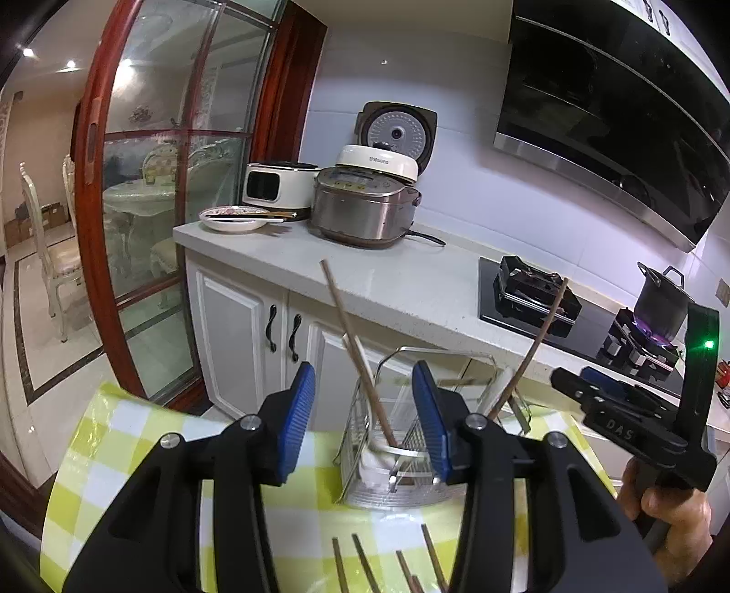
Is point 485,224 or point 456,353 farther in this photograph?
point 485,224

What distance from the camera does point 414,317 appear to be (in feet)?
1.469

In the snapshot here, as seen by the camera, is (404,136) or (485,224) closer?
(404,136)

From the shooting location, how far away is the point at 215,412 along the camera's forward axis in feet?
3.292

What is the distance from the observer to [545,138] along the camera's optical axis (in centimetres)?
59.1

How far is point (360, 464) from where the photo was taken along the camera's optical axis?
187mm

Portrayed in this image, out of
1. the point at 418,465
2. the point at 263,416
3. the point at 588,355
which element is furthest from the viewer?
the point at 588,355

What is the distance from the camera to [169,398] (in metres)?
0.905

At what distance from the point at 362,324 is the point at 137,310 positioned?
0.765 m

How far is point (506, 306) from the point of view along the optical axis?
53.8 centimetres

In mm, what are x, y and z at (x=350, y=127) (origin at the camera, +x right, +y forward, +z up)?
(-51, 915, 648)

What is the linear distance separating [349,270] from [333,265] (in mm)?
37

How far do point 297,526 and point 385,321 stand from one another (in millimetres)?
339

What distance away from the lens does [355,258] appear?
2.069ft

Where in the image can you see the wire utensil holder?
[402, 456]

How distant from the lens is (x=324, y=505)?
23.9 centimetres

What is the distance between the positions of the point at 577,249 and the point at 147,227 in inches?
56.07

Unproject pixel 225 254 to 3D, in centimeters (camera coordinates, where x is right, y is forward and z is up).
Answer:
(-30.9, 56.6, 10.1)
